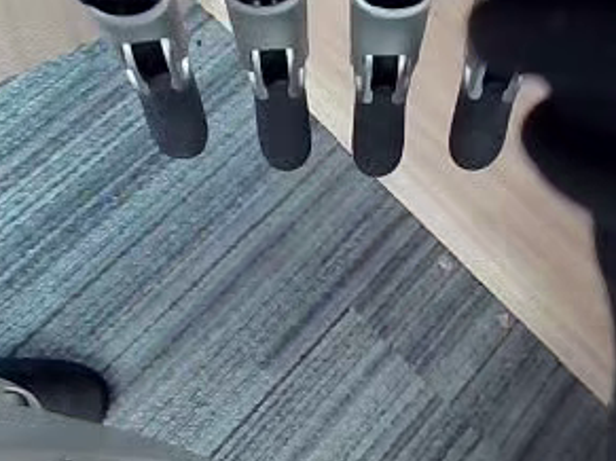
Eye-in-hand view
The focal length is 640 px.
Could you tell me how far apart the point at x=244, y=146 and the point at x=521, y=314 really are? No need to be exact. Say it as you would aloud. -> thirteen inches
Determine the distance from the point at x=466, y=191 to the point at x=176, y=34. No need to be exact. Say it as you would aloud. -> nineteen inches
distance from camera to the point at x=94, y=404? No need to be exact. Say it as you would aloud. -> twenty-one inches
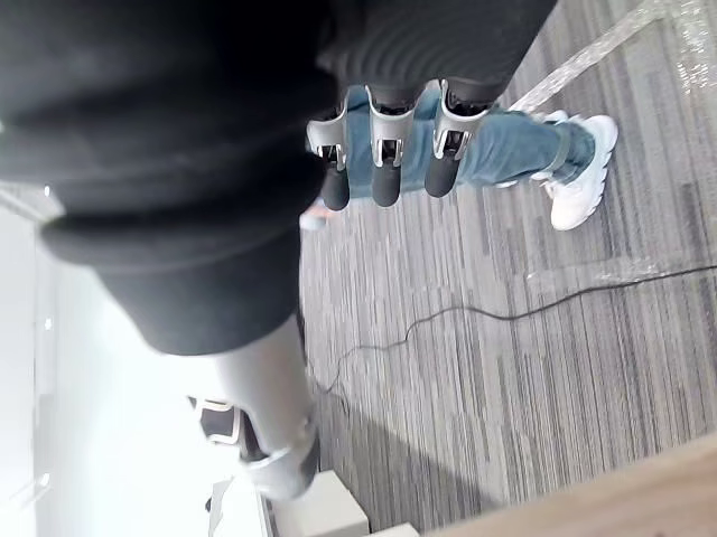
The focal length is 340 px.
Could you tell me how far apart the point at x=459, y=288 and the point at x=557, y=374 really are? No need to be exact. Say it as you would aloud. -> seventeen inches
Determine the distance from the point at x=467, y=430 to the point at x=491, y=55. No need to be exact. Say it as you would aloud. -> fifty-one inches
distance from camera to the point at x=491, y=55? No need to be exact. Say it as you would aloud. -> three inches
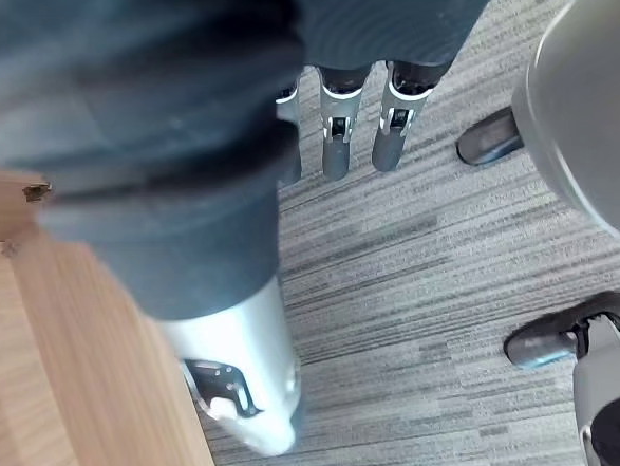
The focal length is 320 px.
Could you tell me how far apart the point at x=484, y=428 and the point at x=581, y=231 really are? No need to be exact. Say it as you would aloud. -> fourteen inches
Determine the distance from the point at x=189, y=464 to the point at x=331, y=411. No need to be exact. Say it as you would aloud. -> thirteen inches
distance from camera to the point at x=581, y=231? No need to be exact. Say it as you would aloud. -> twenty inches
